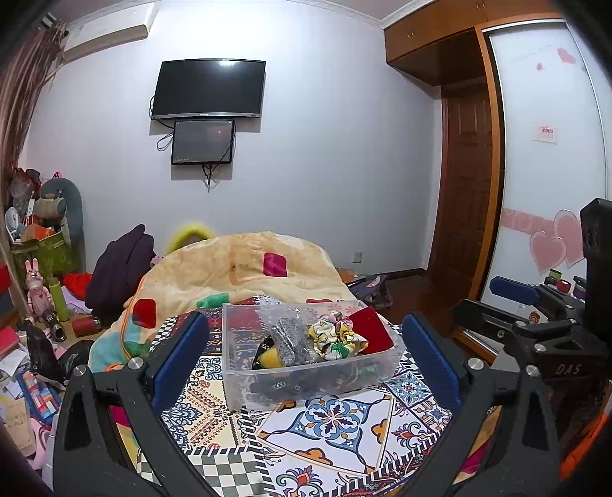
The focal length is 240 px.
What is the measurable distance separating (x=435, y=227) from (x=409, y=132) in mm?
961

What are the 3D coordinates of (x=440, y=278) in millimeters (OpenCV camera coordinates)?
(1315, 315, 2041)

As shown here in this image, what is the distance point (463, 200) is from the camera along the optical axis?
1740 mm

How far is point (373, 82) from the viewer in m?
1.554

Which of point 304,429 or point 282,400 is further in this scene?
point 282,400

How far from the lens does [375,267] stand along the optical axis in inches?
81.57

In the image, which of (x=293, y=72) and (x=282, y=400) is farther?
(x=293, y=72)

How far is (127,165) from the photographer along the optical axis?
1142 millimetres

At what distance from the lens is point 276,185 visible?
5.113ft

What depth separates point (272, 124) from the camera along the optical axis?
1.422m

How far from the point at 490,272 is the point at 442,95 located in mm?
1877

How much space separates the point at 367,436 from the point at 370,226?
5.963 ft

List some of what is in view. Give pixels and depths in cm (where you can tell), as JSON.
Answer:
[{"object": "yellow quilt", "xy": [237, 272], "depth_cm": 73.9}, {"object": "wardrobe", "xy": [547, 153]}, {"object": "clear plastic box", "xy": [306, 382]}, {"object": "floral scrunchie", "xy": [335, 338], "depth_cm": 29.0}]

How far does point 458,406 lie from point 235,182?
61.84 inches

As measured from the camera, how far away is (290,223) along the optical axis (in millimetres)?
1673

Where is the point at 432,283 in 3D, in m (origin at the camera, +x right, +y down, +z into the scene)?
(1.273, 0.367, 2.131)

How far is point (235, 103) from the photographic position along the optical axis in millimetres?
1230

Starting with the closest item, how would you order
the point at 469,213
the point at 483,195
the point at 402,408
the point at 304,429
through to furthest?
the point at 304,429 < the point at 402,408 < the point at 483,195 < the point at 469,213
